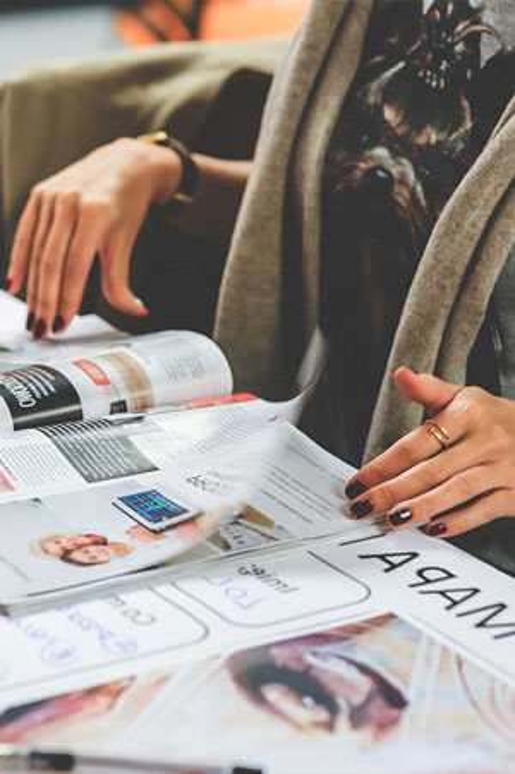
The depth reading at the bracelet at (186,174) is 1.01 metres.
